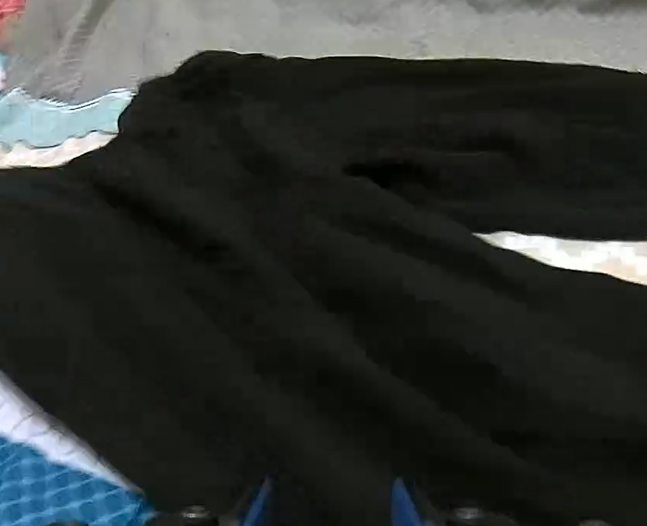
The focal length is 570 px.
The distance of the spot at pixel (514, 222) from the grey-green cover located at (418, 1) is about 14.6 in.
The camera is separated from the spot at pixel (435, 49) by 18.7 in.
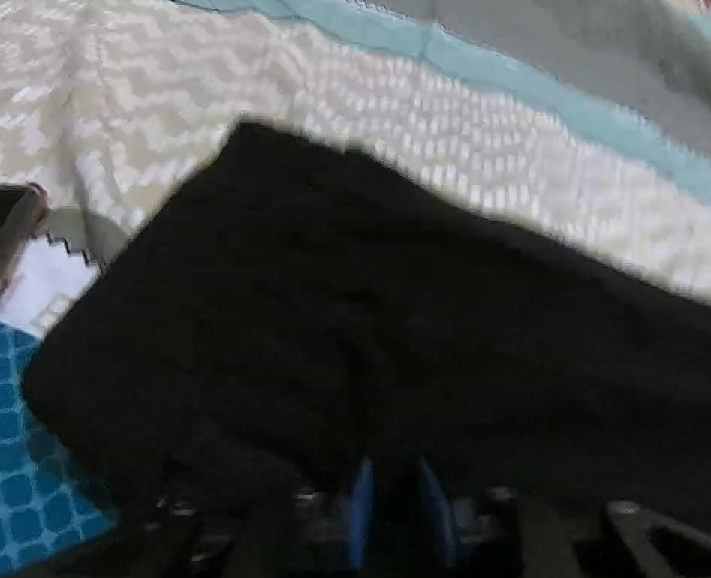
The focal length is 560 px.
The distance of the patchwork bed cover located at (251, 71) from the spot at pixel (148, 264) is about 8.1 in.
The camera is separated from the spot at pixel (97, 501) by 6.0 in.
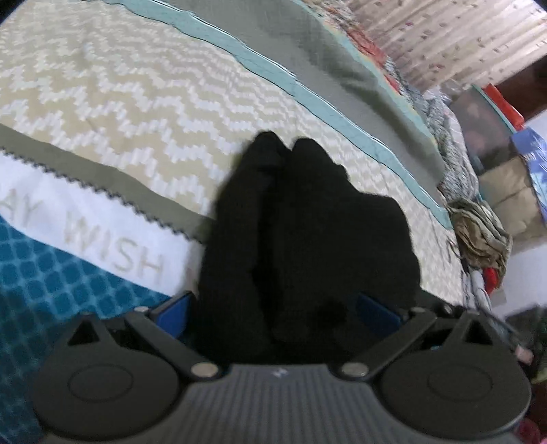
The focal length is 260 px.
The distance of the spot at pixel (452, 129) from the spot at pixel (282, 211) is about 48.9 in.
The camera is separated from the spot at pixel (253, 408) by 1.8 in.
